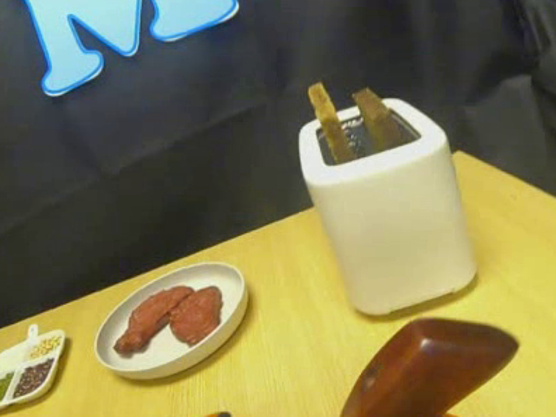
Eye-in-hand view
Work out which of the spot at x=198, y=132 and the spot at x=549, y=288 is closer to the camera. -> the spot at x=549, y=288
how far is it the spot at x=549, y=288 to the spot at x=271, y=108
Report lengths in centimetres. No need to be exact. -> 60 centimetres
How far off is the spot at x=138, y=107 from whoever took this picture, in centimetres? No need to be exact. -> 74 centimetres
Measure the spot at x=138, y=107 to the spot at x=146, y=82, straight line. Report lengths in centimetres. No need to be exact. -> 5 centimetres
